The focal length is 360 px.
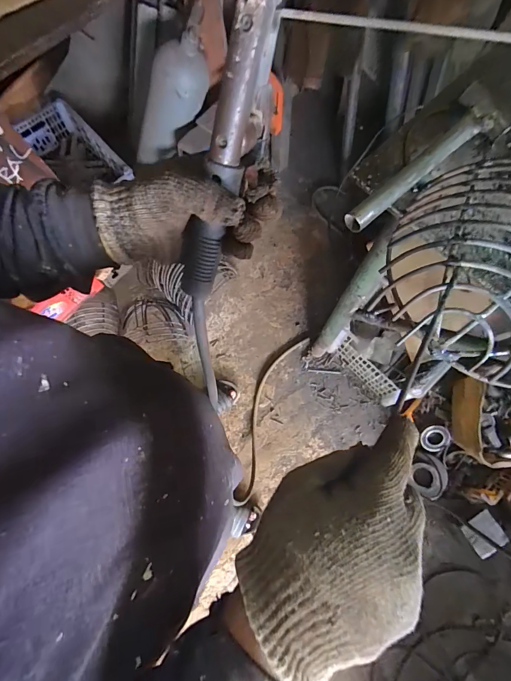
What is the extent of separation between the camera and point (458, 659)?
3.332ft

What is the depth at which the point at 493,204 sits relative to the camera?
42.9cm

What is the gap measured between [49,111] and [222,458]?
1.490m

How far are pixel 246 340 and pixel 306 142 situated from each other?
1052mm

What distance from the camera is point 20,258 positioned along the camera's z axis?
0.976ft

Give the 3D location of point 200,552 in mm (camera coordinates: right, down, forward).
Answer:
(-42, 162, 271)

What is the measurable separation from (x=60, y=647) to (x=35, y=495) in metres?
0.076

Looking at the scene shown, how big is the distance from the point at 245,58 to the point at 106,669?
15.14 inches

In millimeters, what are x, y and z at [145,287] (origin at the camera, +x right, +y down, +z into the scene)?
(-417, -201, 1348)

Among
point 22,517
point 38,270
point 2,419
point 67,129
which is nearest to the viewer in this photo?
point 22,517

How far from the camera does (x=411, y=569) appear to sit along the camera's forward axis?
176 mm

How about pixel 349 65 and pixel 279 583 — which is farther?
pixel 349 65

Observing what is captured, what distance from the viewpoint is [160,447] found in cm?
24.8

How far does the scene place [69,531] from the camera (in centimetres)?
18.4

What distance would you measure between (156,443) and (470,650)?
1.316 metres

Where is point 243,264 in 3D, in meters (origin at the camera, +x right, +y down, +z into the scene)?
(-0.047, -0.303, 1.419)

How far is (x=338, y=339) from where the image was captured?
3.688 feet

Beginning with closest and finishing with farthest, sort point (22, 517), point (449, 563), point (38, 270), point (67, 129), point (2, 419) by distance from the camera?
point (22, 517)
point (2, 419)
point (38, 270)
point (449, 563)
point (67, 129)

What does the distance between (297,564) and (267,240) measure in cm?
135.5

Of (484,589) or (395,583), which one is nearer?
(395,583)

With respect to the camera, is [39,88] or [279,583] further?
[39,88]

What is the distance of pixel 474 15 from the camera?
1.028 metres

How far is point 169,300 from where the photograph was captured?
127.1 centimetres
